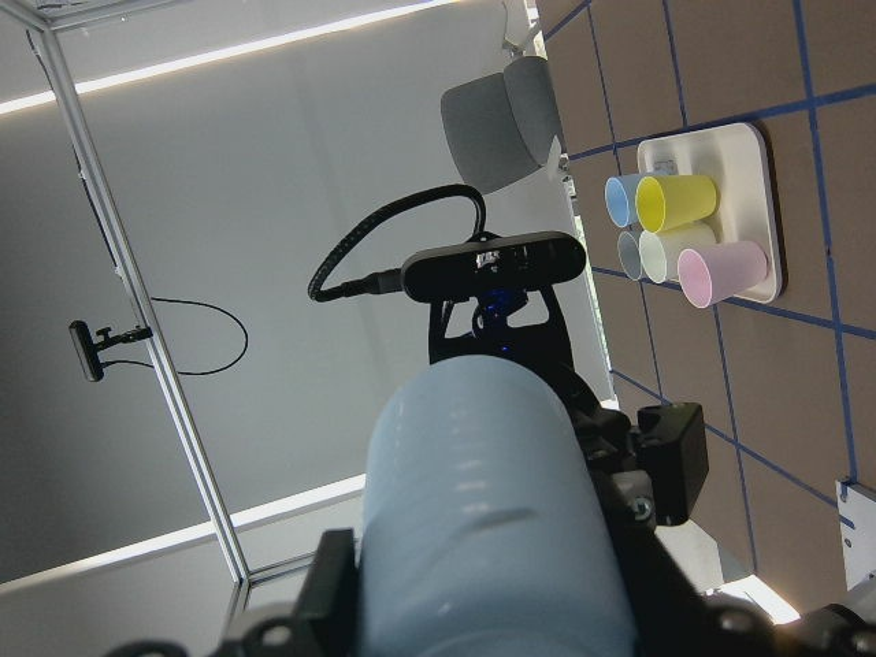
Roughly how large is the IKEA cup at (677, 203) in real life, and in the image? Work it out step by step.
True size ≈ 10.3 cm
Edges: (635, 203), (716, 203)
Size in the image = 716 − 635 = 81 px
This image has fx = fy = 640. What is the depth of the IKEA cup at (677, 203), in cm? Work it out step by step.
Depth = focal length × true size ÷ size in the image = 640 × 10.3 ÷ 81 = 81.4 cm
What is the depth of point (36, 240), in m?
2.272
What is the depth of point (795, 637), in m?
0.121
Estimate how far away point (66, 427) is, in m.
2.426
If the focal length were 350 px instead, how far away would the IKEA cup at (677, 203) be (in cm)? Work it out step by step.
Depth = focal length × true size ÷ size in the image = 350 × 10.3 ÷ 81 = 44.5 cm
